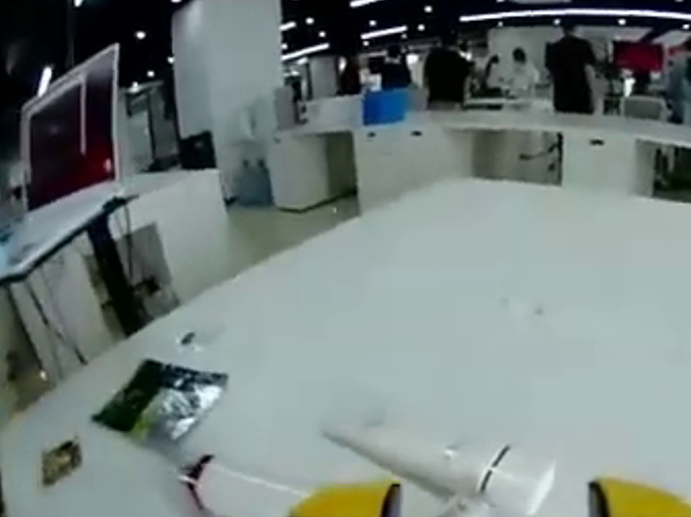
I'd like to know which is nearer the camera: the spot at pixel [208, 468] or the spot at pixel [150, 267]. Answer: The closer one is the spot at pixel [208, 468].
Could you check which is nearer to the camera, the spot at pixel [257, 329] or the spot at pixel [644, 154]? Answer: Looks like the spot at pixel [257, 329].
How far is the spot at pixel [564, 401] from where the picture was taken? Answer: The camera is 31.1 cm from the spot at pixel [564, 401].
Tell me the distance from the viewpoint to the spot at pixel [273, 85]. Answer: It's roughly 467.8 cm from the lens.
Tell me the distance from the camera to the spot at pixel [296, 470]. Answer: Around 31.2 cm.
